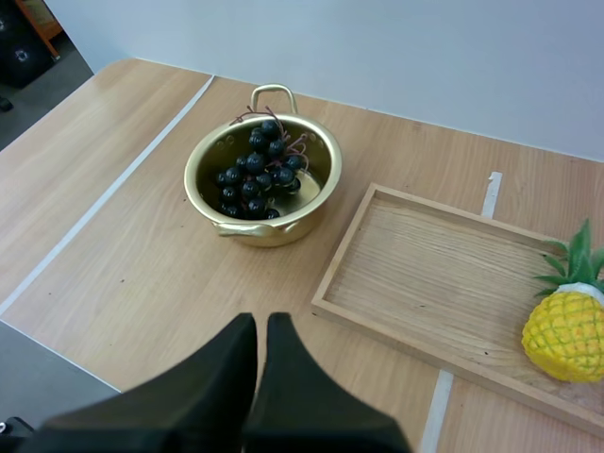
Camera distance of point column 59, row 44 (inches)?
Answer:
85.9 inches
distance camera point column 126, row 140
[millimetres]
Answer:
534 millimetres
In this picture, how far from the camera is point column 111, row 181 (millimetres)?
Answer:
490 millimetres
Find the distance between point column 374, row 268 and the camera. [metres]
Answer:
0.372 metres
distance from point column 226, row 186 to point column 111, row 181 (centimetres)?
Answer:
20.2 centimetres
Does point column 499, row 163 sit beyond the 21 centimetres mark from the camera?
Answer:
yes
